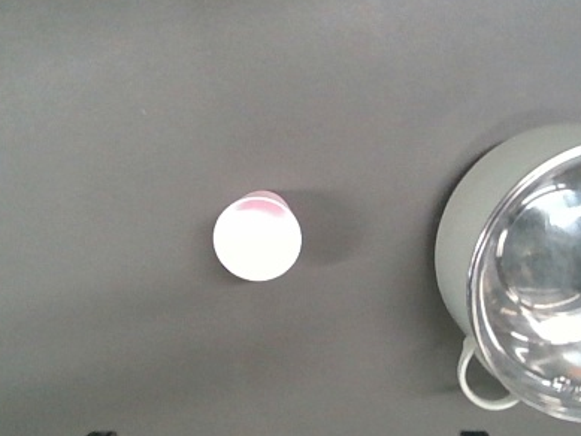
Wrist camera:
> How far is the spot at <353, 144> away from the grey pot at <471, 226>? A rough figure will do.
15 cm
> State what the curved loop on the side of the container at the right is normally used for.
It is a handle for holding or lifting the container.
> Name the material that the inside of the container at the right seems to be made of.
Shiny metal, likely stainless steel
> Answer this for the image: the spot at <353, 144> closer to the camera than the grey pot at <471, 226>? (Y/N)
N
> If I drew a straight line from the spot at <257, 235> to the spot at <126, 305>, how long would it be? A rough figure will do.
20 cm
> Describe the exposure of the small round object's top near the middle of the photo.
Overexposed, nearly pure white
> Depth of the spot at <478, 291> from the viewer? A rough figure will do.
48 cm
